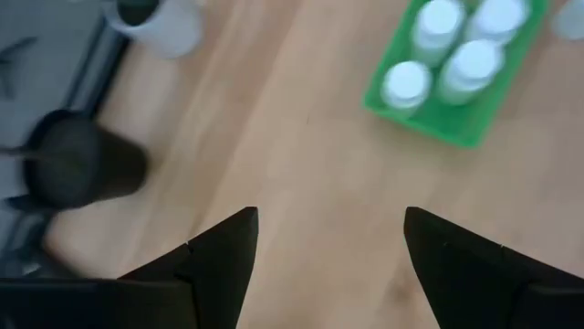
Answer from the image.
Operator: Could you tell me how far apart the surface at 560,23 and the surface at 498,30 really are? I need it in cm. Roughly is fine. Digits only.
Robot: 10
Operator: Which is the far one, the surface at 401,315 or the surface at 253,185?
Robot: surface at 253,185
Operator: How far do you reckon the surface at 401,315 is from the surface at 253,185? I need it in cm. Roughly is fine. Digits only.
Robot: 22
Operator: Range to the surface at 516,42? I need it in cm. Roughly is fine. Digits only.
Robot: 28
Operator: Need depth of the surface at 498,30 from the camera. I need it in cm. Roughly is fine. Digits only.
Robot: 25
